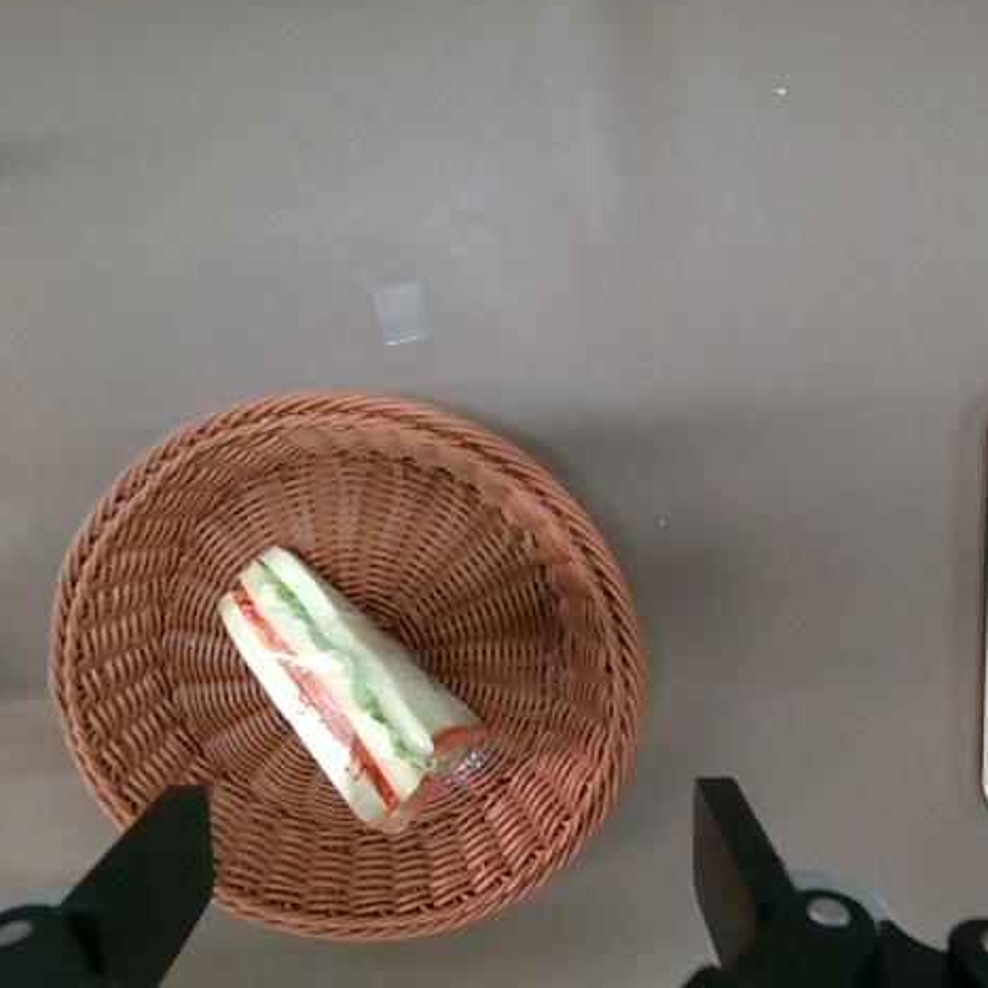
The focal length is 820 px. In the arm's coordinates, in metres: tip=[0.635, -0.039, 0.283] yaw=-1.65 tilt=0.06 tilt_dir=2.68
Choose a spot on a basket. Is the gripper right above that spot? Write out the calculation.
Basket: at (424, 513)
Spot straight below the gripper: (490, 488)
Error right in the picture ≈ -0.037 m
Error up in the picture ≈ -0.018 m
Picture right, in the arm's axes = (cos(yaw), sin(yaw)) = (cos(-1.65), sin(-1.65)) = (-0.079, -0.997)
Picture up, in the arm's axes = (-sin(yaw), cos(yaw)) = (0.997, -0.079)
Move = error right × picture right + error up × picture up = -0.037 × (-0.079, -0.997) + (-0.018) × (0.997, -0.079) = (-0.015, 0.038) m
New position = tip + move = (0.635, -0.039) + (-0.015, 0.038) = (0.620, -0.001) m
Length of the move = √((-0.015)² + 0.038²) = 0.041 m
Lined up (within 0.02 m)? 0.041 ≥ 0.02, so no
